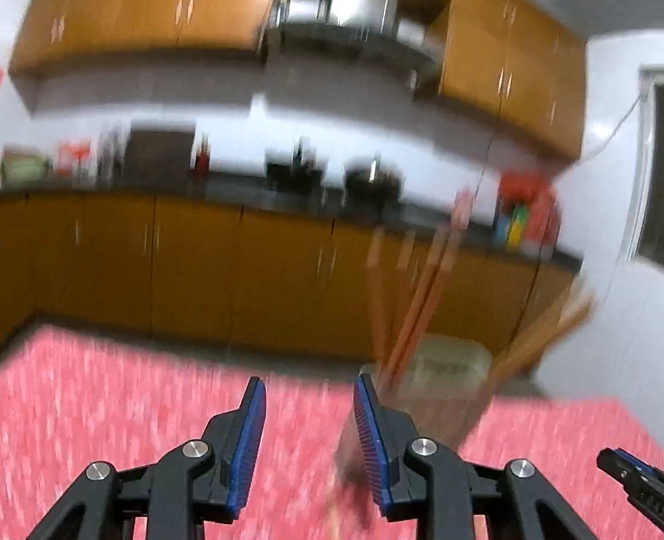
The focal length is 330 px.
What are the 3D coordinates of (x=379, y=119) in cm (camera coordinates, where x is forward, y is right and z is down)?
(179.9, 28.4, -88.7)

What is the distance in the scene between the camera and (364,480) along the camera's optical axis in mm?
291

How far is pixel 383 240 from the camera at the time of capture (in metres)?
1.425

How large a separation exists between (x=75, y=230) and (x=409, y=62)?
1829mm

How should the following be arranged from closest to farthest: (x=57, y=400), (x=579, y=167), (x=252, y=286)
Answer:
(x=57, y=400) → (x=252, y=286) → (x=579, y=167)

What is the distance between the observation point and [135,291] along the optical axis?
1.317 meters

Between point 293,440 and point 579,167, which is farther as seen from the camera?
point 579,167

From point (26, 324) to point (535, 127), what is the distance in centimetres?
304.7

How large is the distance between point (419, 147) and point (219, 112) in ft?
3.884

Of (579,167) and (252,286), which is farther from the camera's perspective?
(579,167)

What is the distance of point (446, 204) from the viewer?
2.003 m

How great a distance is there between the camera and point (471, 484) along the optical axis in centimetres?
6.5

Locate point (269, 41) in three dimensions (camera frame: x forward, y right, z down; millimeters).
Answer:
(1431, -302, -1220)

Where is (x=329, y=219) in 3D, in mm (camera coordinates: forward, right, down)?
(1364, -8, -207)

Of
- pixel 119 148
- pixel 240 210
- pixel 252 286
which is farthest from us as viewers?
pixel 119 148

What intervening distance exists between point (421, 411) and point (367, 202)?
4.704 ft

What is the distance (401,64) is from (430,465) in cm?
189.4

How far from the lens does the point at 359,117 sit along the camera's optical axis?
5.848 ft

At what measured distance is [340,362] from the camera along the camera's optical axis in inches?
63.19

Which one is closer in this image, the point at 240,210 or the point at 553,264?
the point at 240,210

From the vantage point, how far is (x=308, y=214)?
4.407 feet

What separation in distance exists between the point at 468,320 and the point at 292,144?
134.3cm

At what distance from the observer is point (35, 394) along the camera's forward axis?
0.264 m
